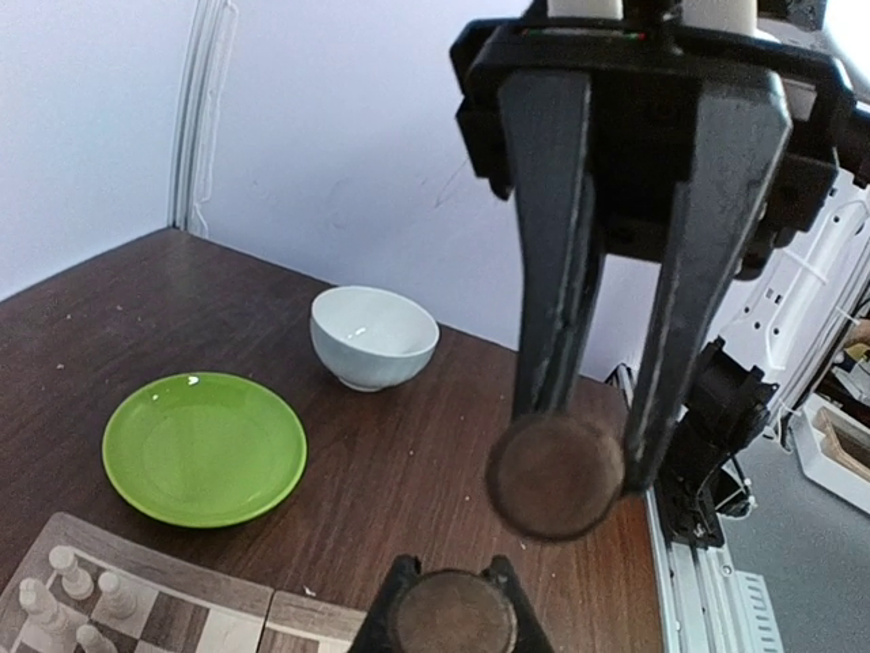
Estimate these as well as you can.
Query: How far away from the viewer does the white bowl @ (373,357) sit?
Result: 36.2cm
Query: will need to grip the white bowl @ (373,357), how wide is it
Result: 11.3cm
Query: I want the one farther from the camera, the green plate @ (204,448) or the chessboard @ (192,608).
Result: the green plate
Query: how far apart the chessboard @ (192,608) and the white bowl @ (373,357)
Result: 23.0cm
